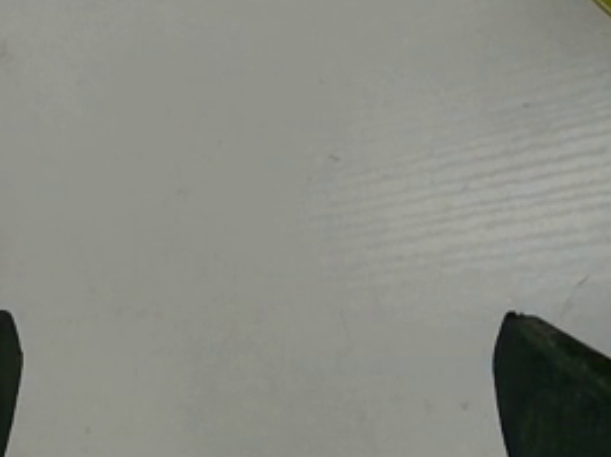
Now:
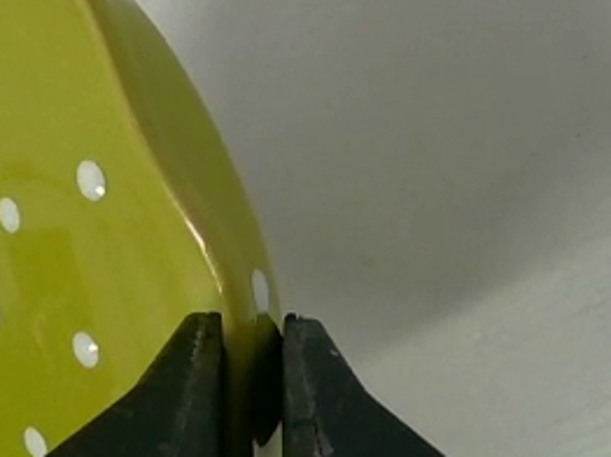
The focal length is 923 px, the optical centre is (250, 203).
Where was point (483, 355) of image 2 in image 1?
out of view
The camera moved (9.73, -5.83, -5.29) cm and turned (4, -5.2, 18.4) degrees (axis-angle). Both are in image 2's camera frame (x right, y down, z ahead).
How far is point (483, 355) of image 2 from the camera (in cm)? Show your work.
Match in image 1: out of view, so can't triangulate
Depth ≈ 26.1 cm
